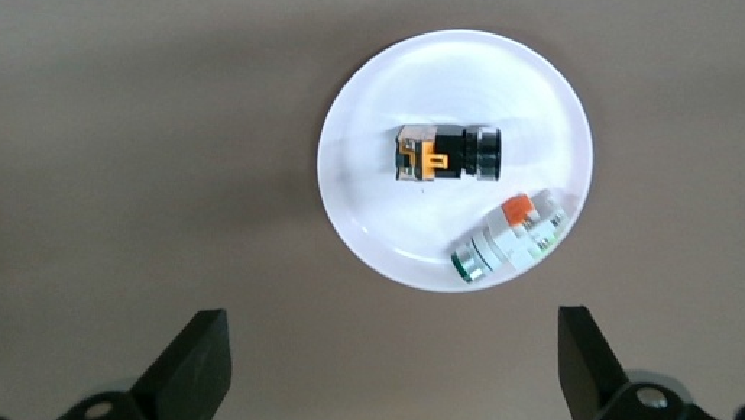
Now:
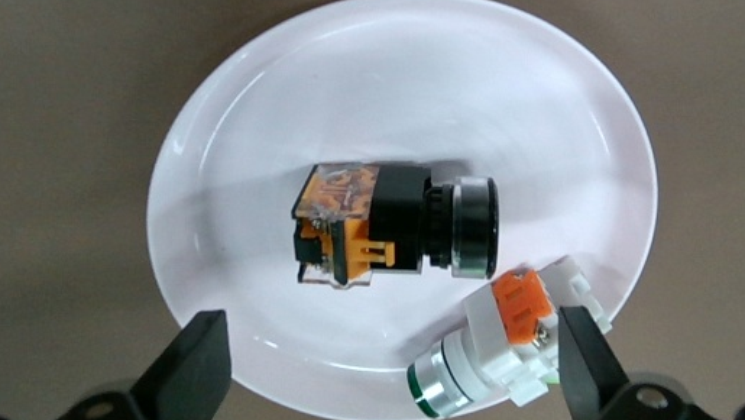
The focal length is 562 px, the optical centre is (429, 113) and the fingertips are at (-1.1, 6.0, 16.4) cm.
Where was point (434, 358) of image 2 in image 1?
[468, 247]
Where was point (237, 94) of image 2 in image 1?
[364, 84]
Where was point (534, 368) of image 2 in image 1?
[524, 242]
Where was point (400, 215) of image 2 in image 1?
[450, 141]
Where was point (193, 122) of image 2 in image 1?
[343, 97]
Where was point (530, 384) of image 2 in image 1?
[522, 253]
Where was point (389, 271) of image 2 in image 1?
[444, 174]
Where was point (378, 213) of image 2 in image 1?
[439, 140]
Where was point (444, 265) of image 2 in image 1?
[473, 174]
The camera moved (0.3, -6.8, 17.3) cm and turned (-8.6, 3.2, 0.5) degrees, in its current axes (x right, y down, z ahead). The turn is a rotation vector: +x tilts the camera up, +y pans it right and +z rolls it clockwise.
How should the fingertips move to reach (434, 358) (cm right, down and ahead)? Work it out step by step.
Same point in image 1: (468, 247)
Lens distortion: small
Corrected for the turn = (468, 247) rotated by (8.6, -3.2, -0.5) degrees = (437, 160)
Disparity in y = 160 − 358 = -198 px
Pixels from centre = 160 − 113 = 47 px
Depth = (focal length × move down − pixels from centre × move ahead) / disparity = (562 × (-6.8) − 47 × 17.3) / (-198) = (-3821.6 − 813.1) / (-198) = -4634.7 / (-198) = 23.4 cm
Right of the camera = (x − centre x) × depth / focal length = (434 − 429) × 23.4 / 562 = 0.2 cm
Down from the camera = (y − centre y) × depth / focal length = (358 − 113) × 23.4 / 562 = 10.2 cm
Offset = (right, down, depth) − fingertips = (0.2, 10.2, 23.4) − (-1.1, 6.0, 16.4) = (1.3, 4.2, 7.0) cm
If I closed now, would that point be between the fingertips? no
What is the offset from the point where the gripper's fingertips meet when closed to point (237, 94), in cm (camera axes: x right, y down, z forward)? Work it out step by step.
Same point in image 1: (364, 84)
Lens distortion: small
Corrected for the turn = (364, 84) rotated by (8.6, -3.2, -0.5) degrees = (330, -2)
Disparity in y = -2 − 94 = -96 px
Pixels from centre = -2 − 113 = -115 px
Depth = (focal length × move down − pixels from centre × move ahead) / disparity = (562 × (-6.8) − (-115) × 17.3) / (-96) = (-3821.6 − (-1989.5)) / (-96) = -1832.1 / (-96) = 19.1 cm
Right of the camera = (x − centre x) × depth / focal length = (237 − 429) × 19.1 / 562 = -6.5 cm
Down from the camera = (y − centre y) × depth / focal length = (94 − 113) × 19.1 / 562 = -0.6 cm
Offset = (right, down, depth) − fingertips = (-6.5, -0.6, 19.1) − (-1.1, 6.0, 16.4) = (-5.4, -6.6, 2.7) cm
If I closed now, would that point be between the fingertips? no
